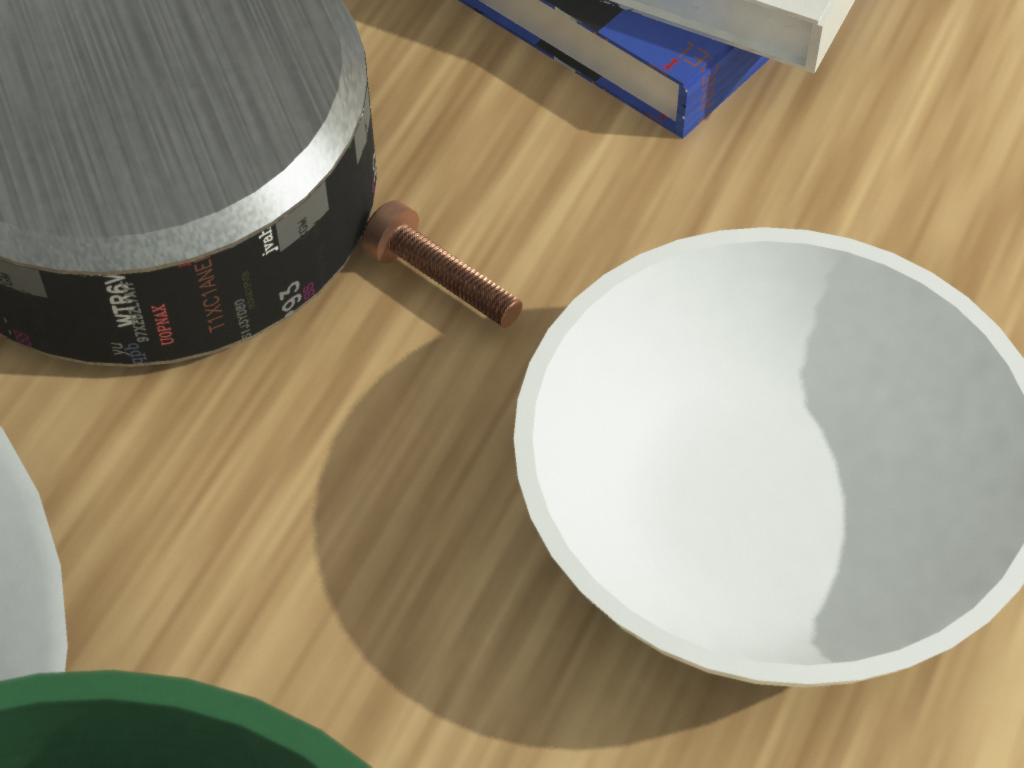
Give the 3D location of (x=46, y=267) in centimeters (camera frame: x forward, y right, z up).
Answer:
(30.9, -7.7, 1.9)

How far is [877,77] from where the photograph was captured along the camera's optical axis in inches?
14.77

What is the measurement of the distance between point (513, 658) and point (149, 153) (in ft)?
0.34

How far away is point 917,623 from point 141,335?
138 mm

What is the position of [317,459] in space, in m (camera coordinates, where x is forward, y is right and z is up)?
(0.324, -0.034, -0.013)

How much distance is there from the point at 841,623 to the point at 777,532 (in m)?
0.02

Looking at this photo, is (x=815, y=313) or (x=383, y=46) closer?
(x=815, y=313)

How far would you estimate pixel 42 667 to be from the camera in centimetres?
27.8

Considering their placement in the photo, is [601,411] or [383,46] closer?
[601,411]

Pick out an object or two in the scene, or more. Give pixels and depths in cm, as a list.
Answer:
- bowl [779, 456]: 31.9 cm

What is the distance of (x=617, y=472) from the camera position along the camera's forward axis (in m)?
0.32

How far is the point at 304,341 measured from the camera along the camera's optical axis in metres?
0.34

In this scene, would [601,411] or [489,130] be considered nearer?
[601,411]

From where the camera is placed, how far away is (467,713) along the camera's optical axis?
297mm

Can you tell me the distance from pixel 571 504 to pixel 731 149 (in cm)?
9.6

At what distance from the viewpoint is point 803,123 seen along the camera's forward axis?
368 millimetres

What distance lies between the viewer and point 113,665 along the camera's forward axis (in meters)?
0.30

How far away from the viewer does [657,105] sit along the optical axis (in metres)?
0.37
